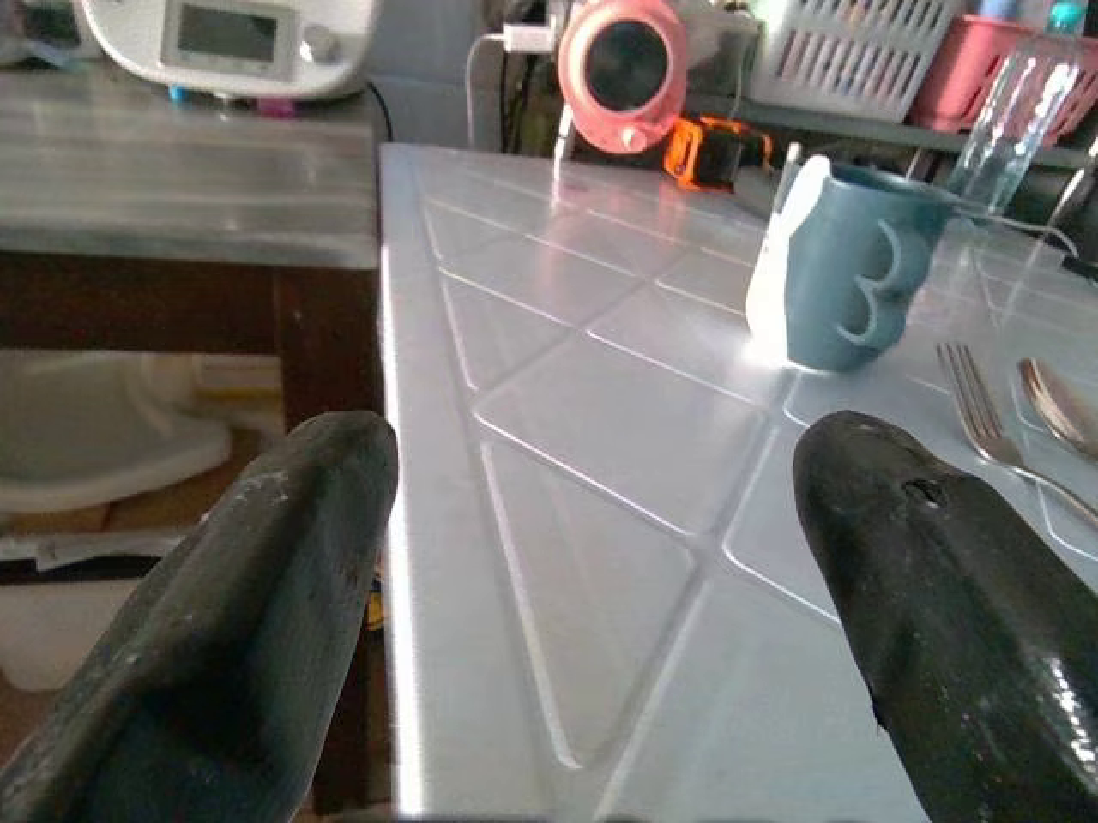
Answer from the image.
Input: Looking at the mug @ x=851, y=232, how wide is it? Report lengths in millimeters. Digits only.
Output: 73
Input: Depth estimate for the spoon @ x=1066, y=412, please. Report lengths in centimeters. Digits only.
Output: 32.7
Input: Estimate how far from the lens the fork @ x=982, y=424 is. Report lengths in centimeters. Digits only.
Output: 32.3
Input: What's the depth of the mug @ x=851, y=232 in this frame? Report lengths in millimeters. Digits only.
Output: 303
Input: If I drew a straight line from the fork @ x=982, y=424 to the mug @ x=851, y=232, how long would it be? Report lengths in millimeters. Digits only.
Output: 112
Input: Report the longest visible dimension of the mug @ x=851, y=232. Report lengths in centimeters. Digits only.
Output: 10.8
